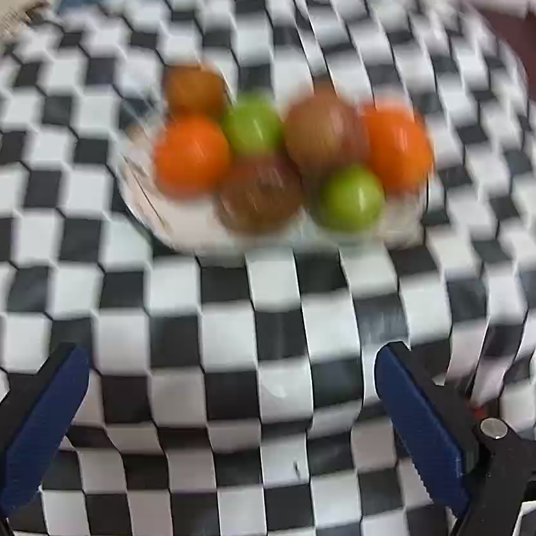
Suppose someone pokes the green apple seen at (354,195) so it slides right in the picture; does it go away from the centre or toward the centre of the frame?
Away from the centre
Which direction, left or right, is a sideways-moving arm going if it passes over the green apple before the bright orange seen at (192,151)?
Left
